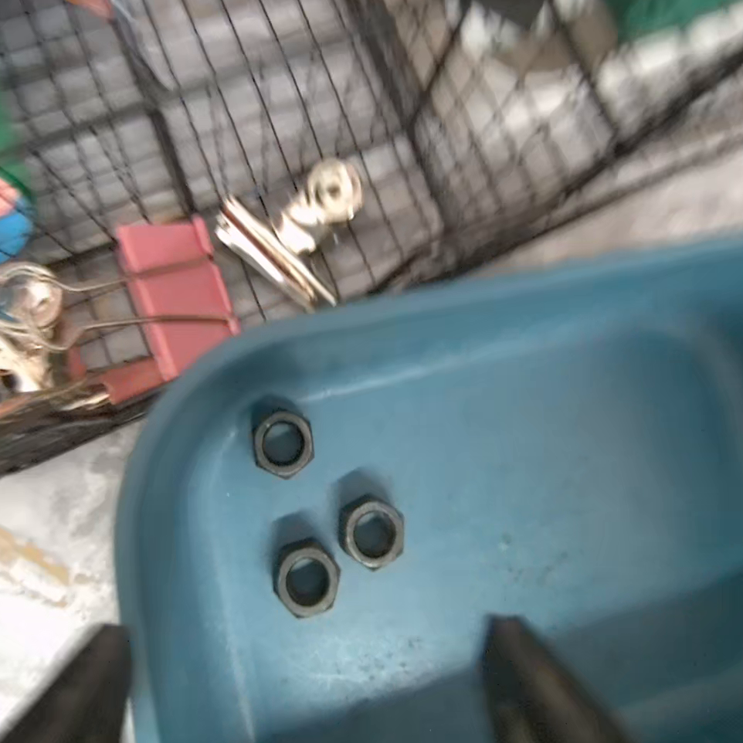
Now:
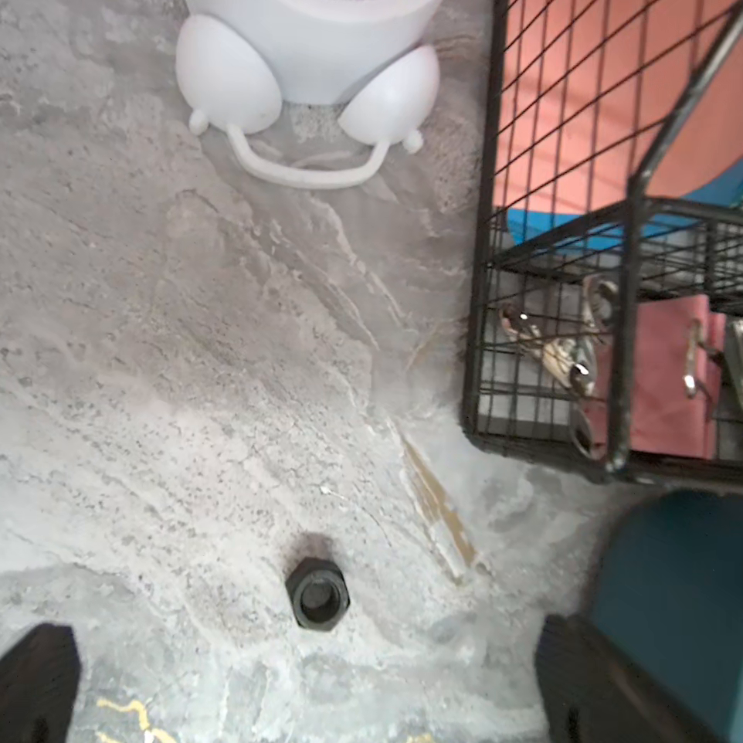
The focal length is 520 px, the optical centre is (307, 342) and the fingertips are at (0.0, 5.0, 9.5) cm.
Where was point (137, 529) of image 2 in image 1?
out of view
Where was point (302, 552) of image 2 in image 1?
out of view
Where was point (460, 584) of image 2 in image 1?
[65, 604]
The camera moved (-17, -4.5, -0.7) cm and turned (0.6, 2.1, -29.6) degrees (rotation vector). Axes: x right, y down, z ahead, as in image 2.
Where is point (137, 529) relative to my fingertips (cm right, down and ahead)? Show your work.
Match in image 1: out of view, so can't triangulate
Estimated depth ≈ 15.9 cm
Right of the camera ≈ -5.2 cm
Down from the camera ≈ 5.4 cm
From the fingertips = (right, down, depth) - fingertips = (-5.2, 5.4, 15.9) - (0.0, 5.0, 9.5) = (-5.2, 0.4, 6.4) cm
Would closing now pinch that exact spot? no
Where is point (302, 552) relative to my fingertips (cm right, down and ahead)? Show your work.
Match in image 1: out of view, so can't triangulate
Estimated depth ≈ 16.8 cm
Right of the camera ≈ -0.2 cm
Down from the camera ≈ 6.4 cm
From the fingertips = (right, down, depth) - fingertips = (-0.2, 6.4, 16.8) - (0.0, 5.0, 9.5) = (-0.2, 1.4, 7.3) cm
Would closing now pinch that exact spot? no
